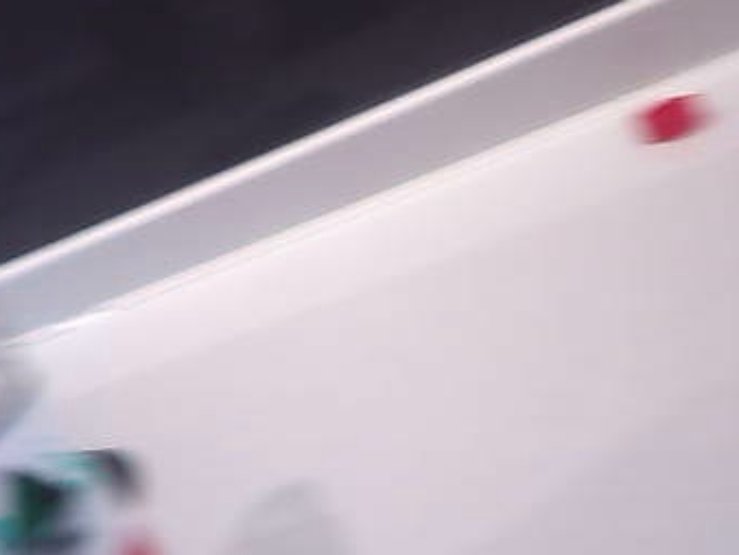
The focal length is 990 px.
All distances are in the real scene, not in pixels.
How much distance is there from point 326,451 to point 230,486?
0.045m

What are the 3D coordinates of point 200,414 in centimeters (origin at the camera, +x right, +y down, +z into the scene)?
(-8.4, 6.7, 49.0)

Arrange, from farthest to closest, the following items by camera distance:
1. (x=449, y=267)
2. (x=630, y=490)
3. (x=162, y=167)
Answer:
(x=162, y=167) > (x=449, y=267) > (x=630, y=490)

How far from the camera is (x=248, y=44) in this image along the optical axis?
66.9cm

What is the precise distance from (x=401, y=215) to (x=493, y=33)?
0.135 m

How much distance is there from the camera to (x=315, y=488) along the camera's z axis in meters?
0.380

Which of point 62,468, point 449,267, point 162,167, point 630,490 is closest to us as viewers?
point 62,468

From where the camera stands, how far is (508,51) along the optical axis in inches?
25.40

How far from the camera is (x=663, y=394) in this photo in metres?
0.334

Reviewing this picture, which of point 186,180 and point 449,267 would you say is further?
point 186,180

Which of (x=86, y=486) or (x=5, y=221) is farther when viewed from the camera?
(x=5, y=221)

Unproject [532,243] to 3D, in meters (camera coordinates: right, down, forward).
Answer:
(0.081, -0.017, 0.497)

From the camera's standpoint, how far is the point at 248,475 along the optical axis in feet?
1.354

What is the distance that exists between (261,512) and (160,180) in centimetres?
38.8

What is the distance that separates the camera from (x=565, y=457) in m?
0.326

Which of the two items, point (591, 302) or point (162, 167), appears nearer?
point (591, 302)

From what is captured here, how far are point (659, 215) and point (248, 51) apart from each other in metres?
0.325

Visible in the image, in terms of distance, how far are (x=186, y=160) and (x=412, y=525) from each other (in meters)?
0.437

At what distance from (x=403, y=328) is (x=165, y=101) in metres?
0.307

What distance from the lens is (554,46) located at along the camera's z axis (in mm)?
618

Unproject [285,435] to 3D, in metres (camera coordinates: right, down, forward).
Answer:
(-0.037, 0.069, 0.431)

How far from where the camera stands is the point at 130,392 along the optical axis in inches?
22.10

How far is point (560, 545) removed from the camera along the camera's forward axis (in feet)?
0.954
